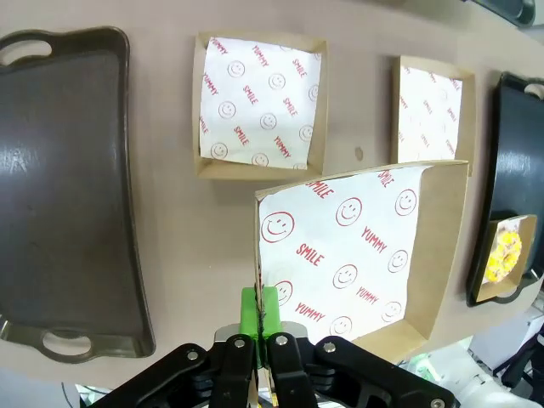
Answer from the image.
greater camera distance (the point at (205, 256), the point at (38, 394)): the point at (38, 394)
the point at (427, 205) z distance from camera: 19.0 centimeters
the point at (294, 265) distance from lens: 16.3 centimeters
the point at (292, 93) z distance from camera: 31.1 centimeters
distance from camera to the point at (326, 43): 28.6 centimeters
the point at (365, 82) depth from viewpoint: 32.3 centimeters
